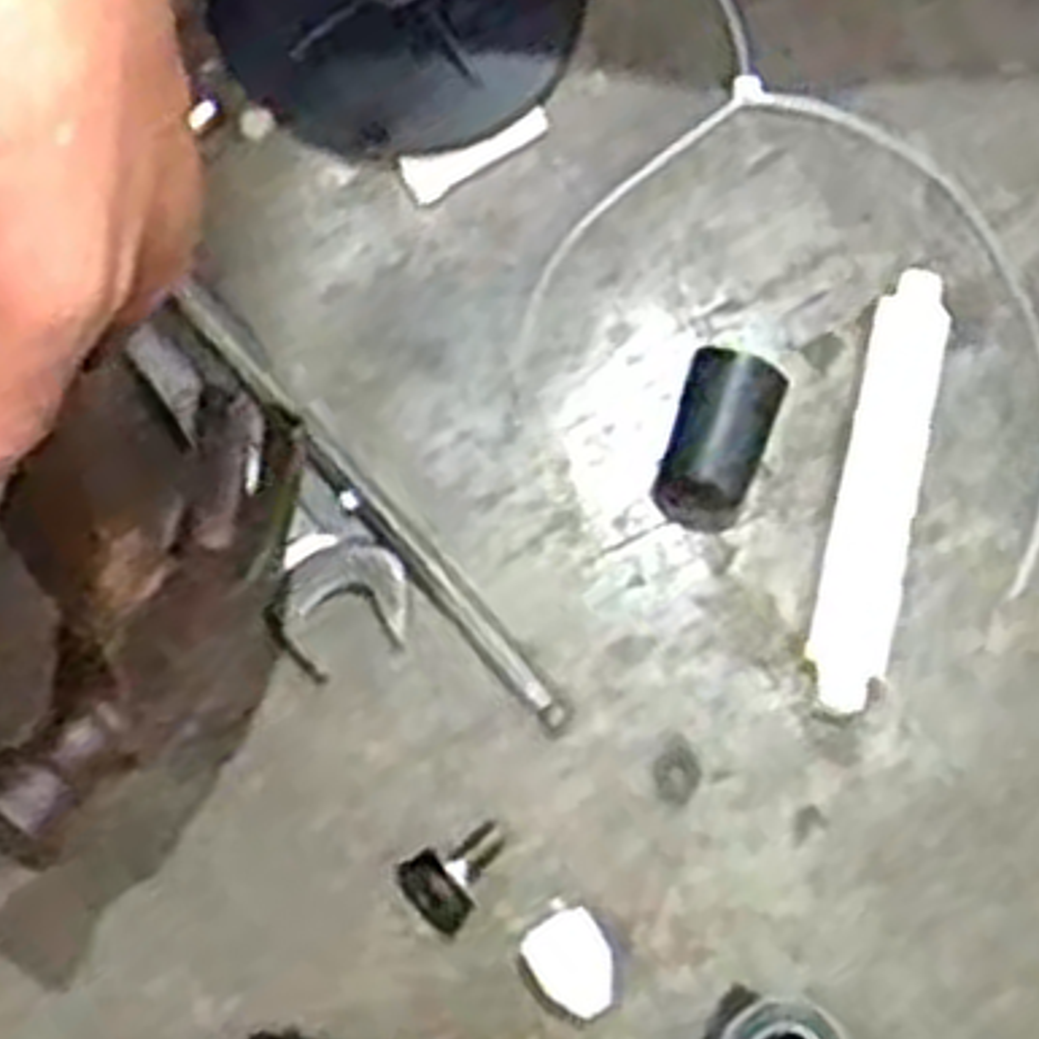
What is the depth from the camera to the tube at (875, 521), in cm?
53.7
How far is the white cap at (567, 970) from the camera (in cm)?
48.9
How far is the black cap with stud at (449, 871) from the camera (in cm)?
49.9
